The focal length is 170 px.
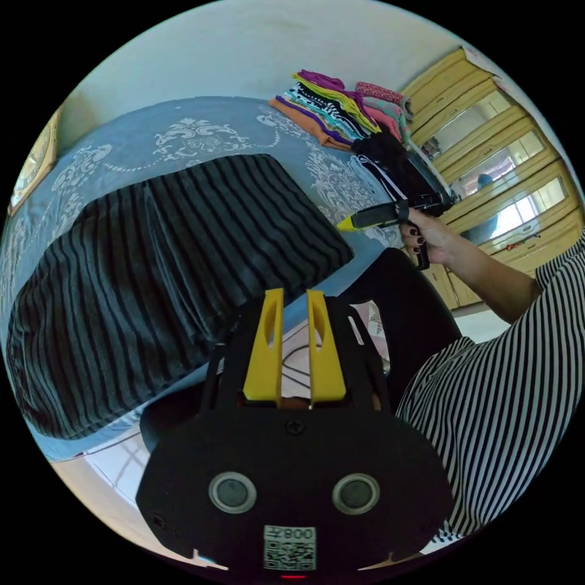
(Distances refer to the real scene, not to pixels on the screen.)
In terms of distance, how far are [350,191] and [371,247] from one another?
26.5 centimetres

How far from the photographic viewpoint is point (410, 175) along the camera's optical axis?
522mm

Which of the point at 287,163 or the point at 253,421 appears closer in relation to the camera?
the point at 253,421

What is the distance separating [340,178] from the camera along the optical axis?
23.93 inches

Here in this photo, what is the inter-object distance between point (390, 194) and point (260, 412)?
2.869 ft

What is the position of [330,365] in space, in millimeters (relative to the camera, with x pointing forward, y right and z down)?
(73, 17, 31)

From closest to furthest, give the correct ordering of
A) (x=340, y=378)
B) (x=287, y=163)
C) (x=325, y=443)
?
(x=325, y=443)
(x=340, y=378)
(x=287, y=163)

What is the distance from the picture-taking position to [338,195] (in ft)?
1.89

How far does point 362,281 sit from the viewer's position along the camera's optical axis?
1.953 ft

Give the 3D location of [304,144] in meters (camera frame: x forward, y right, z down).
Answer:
(0.585, 0.050, -0.679)

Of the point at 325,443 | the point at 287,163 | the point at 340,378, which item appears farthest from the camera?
the point at 287,163

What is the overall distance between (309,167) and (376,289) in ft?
1.74

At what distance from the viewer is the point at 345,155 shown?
0.68 metres

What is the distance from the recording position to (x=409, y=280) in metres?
0.50

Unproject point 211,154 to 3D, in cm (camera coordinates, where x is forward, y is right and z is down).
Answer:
(38.8, -25.9, -44.7)

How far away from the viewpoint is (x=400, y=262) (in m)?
0.54

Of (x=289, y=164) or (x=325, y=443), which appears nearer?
(x=325, y=443)

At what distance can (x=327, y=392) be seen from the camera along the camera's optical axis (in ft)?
0.21

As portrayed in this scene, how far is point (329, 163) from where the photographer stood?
0.61 m

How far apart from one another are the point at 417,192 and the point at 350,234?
426 millimetres

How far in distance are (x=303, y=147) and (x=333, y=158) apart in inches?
6.03

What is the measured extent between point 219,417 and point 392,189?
887mm

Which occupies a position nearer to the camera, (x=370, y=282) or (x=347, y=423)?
(x=347, y=423)
